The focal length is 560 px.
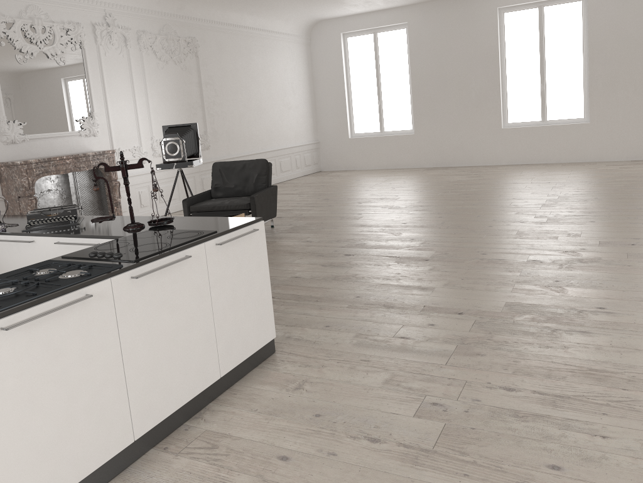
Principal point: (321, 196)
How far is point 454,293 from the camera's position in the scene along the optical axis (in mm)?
4389

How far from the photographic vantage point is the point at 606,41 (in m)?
11.3

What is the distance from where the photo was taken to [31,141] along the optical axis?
7.44 metres

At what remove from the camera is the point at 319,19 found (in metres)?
13.9

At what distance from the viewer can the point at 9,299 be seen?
7.00 ft

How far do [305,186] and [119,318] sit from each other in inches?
373

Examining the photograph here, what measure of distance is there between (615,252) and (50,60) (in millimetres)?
7367

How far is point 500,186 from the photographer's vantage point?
9.54 metres

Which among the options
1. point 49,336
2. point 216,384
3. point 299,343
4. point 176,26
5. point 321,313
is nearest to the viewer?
point 49,336

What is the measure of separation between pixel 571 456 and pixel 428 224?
4.76 m

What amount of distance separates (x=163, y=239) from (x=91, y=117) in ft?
19.9

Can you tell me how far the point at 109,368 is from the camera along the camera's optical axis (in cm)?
239

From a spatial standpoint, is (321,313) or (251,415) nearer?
(251,415)

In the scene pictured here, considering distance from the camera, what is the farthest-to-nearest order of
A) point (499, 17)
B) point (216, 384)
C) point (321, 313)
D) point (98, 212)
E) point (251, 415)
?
1. point (499, 17)
2. point (98, 212)
3. point (321, 313)
4. point (216, 384)
5. point (251, 415)

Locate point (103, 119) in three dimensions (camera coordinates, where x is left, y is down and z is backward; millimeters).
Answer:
(3339, -1189, -8493)

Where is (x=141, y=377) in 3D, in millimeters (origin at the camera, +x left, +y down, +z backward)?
(827, 830, -2553)

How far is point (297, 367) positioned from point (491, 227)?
12.9ft

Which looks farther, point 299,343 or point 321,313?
point 321,313

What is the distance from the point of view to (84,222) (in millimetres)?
3877

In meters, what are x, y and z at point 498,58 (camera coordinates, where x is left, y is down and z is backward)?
(-3.91, -3.05, -12.29)

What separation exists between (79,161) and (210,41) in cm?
423

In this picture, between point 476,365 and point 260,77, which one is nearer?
point 476,365

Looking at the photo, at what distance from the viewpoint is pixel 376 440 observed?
2528mm
